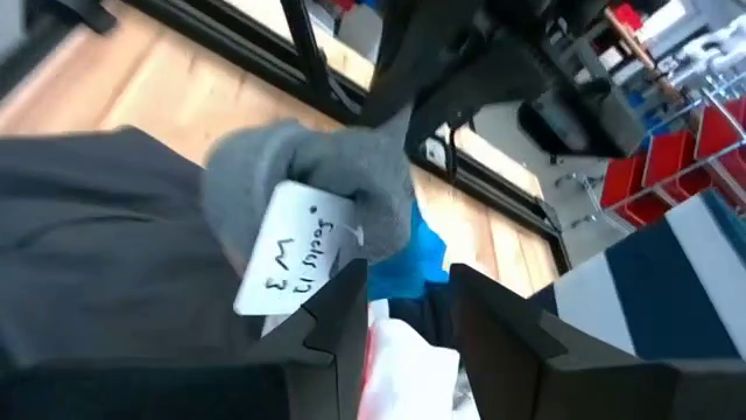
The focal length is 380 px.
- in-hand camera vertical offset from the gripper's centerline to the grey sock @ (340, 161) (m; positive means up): 0.022
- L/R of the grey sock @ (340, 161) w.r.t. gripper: left
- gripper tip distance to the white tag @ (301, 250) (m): 0.055
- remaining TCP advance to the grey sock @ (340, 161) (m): 0.051
